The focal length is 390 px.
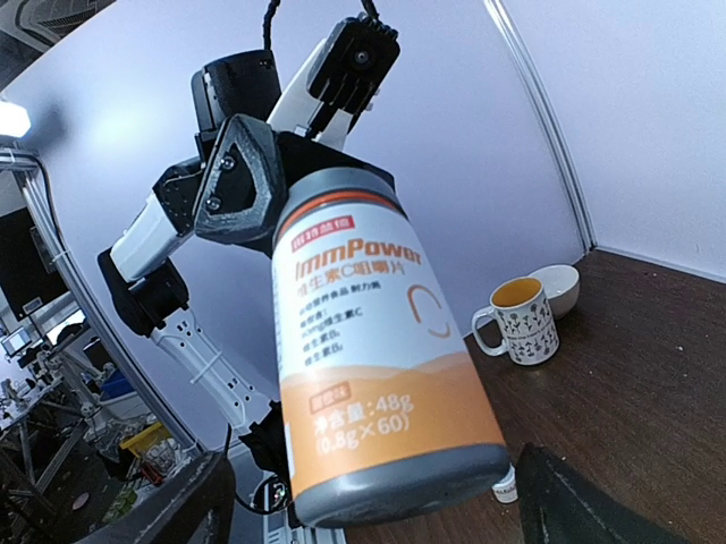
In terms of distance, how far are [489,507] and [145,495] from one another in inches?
25.02

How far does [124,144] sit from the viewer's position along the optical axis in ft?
1.894

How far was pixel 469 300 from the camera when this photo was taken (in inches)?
30.94

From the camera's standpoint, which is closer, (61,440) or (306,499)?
(306,499)

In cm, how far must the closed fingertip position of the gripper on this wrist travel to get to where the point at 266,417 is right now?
46.1

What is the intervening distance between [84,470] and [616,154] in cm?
410.9

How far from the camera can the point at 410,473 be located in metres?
0.063

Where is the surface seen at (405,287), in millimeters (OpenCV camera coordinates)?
(9, 4, 93)

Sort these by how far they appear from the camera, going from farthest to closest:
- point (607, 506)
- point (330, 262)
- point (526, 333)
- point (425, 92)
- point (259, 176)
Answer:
1. point (425, 92)
2. point (526, 333)
3. point (259, 176)
4. point (330, 262)
5. point (607, 506)

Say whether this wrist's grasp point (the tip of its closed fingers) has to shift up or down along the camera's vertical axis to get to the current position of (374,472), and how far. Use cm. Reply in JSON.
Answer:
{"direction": "up", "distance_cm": 1.7}

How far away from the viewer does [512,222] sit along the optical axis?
780 millimetres

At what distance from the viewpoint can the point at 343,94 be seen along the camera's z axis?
0.647ft

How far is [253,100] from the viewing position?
0.244m

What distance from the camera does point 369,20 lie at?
0.170 m

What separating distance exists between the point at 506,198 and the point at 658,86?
15.46 inches

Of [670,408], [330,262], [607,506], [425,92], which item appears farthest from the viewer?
[425,92]

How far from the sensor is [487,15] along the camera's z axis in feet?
2.236

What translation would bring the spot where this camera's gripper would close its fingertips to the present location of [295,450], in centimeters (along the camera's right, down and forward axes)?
(-1.7, -1.5, -1.6)

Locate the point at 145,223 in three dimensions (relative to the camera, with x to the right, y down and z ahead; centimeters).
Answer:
(-23.4, -4.8, 35.6)

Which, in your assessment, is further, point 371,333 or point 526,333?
point 526,333

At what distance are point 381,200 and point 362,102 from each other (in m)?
0.109

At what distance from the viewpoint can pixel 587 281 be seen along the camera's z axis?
2.248ft

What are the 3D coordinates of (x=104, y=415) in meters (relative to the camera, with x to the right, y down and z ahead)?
(-0.914, 0.507, 1.052)

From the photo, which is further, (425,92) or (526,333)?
(425,92)

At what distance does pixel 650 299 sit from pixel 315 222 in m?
0.656

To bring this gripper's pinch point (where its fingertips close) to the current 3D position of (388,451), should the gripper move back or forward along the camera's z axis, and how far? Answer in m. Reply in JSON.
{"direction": "back", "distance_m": 0.026}

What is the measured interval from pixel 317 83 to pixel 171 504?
19.5 cm
